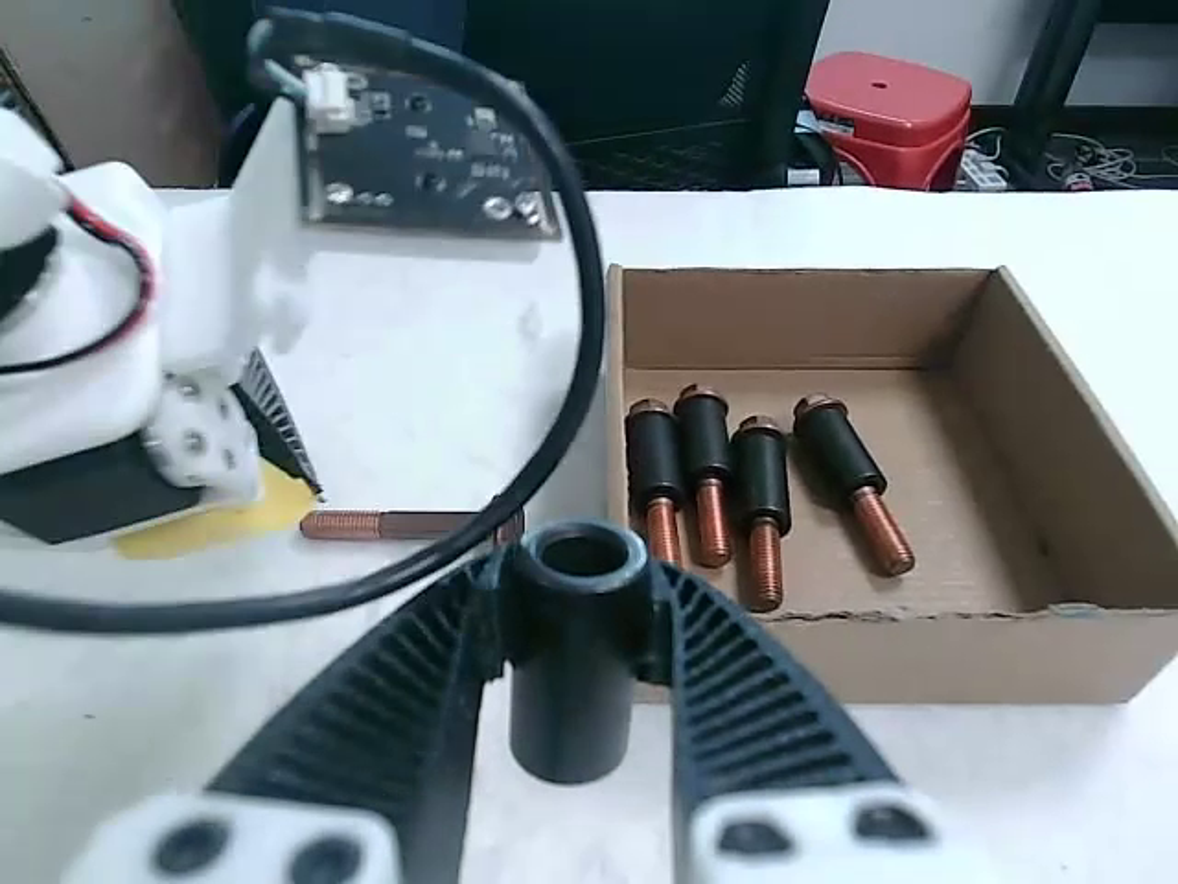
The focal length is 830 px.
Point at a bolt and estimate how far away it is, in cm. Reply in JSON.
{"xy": [823, 431], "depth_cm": 29.1}
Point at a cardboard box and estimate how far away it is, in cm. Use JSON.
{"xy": [1040, 590], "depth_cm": 26.4}
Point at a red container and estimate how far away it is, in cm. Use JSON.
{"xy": [893, 118], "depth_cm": 125.6}
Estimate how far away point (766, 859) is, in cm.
7.2
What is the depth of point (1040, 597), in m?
0.262
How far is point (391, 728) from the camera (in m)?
0.092
